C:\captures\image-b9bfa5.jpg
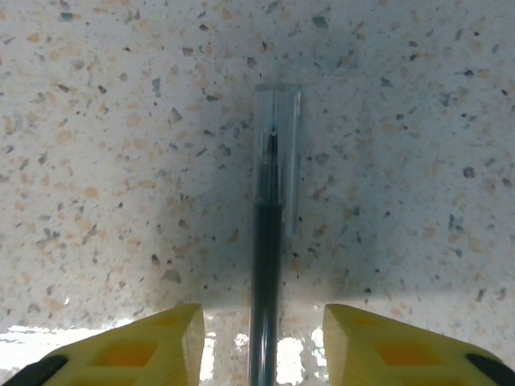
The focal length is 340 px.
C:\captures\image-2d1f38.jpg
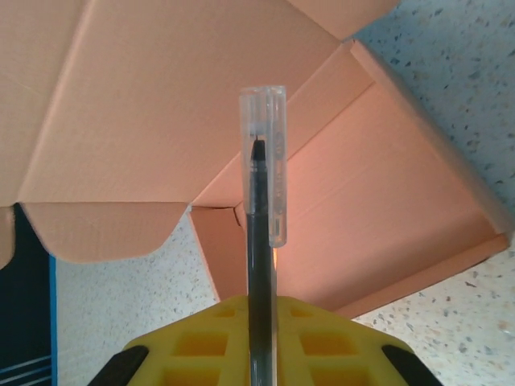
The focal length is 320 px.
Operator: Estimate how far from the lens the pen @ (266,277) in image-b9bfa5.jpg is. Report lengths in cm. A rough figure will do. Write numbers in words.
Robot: Ten centimetres
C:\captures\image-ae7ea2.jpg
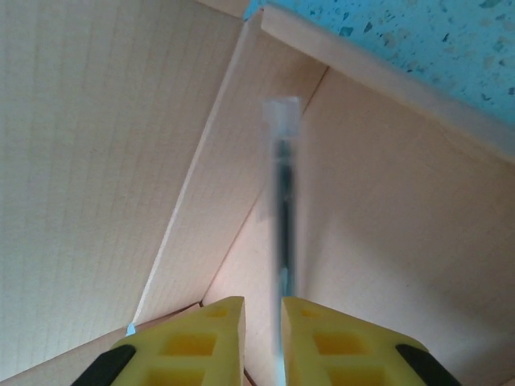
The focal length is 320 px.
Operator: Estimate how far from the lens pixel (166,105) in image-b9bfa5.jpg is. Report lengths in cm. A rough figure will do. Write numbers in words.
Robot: Nine centimetres
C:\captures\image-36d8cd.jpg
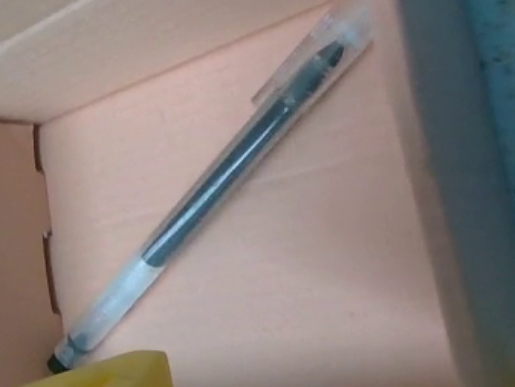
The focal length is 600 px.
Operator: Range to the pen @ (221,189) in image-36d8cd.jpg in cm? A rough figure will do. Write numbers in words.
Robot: Sixteen centimetres
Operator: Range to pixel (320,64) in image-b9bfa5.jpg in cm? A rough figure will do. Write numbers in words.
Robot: Nine centimetres
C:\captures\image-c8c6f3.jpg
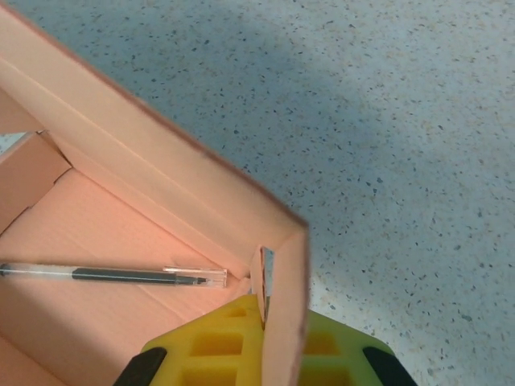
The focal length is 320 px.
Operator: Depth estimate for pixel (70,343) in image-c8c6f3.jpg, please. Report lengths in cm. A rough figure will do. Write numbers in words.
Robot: Nineteen centimetres
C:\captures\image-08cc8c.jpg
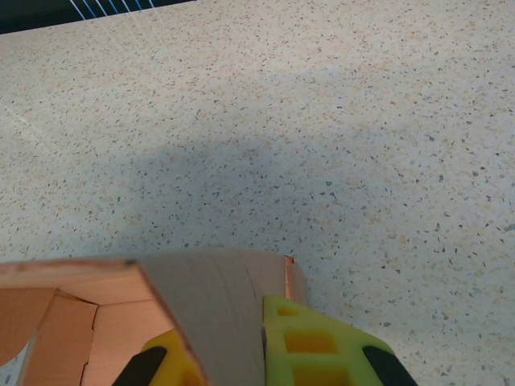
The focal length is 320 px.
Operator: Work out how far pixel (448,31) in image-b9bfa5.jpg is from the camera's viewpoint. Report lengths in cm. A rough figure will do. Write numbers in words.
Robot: Nine centimetres
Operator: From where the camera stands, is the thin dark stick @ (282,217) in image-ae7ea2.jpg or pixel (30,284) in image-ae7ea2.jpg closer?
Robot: Pixel (30,284) in image-ae7ea2.jpg
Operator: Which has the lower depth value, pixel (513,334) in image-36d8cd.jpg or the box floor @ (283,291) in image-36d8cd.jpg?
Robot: Pixel (513,334) in image-36d8cd.jpg
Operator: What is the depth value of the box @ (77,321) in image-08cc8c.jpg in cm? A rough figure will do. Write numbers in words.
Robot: Eighteen centimetres
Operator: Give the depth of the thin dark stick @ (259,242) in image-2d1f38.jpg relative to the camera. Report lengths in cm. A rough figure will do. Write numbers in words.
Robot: Eight centimetres
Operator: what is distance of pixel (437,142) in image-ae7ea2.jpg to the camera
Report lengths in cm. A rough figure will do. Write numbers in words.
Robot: Nine centimetres
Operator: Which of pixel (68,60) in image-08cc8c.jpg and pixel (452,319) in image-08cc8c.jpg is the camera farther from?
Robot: Pixel (68,60) in image-08cc8c.jpg
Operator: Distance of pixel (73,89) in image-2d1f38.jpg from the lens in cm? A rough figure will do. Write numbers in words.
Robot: Eleven centimetres
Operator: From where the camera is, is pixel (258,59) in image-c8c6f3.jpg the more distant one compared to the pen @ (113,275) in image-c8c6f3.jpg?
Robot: Yes
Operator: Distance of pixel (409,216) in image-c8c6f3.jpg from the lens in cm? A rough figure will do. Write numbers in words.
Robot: Twenty-two centimetres
